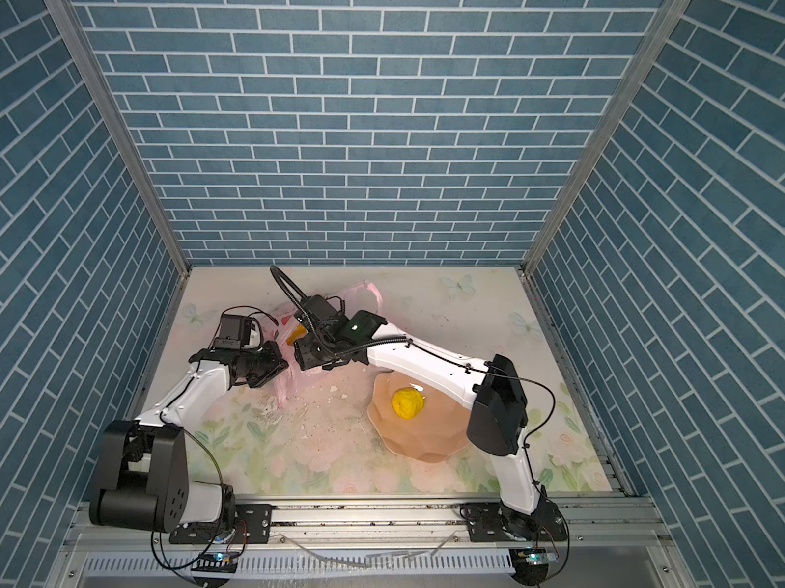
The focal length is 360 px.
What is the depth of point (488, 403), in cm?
47.8
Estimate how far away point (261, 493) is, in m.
0.80
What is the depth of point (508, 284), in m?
1.22
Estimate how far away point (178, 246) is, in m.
1.18
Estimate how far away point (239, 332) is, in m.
0.72
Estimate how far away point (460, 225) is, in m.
1.14
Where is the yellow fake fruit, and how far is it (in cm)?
(409, 402), 86.4 cm
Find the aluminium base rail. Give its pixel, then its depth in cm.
(386, 525), 76.6 cm
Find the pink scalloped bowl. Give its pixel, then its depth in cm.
(393, 428), 88.1 cm
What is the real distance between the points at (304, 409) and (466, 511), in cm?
42.6
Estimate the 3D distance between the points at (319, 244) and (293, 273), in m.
0.13
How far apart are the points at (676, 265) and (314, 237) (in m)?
0.90
